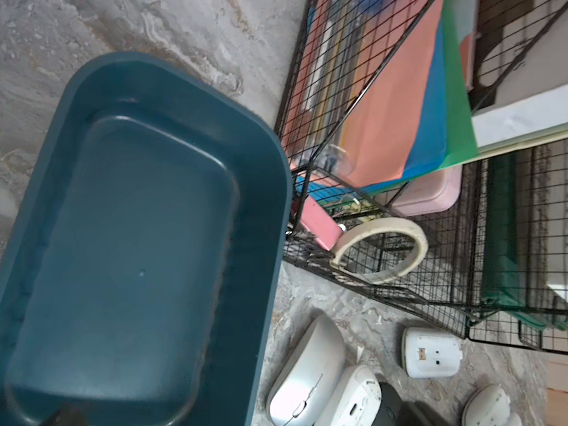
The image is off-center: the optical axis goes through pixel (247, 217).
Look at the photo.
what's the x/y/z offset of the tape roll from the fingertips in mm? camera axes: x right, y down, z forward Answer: (135, -53, 199)
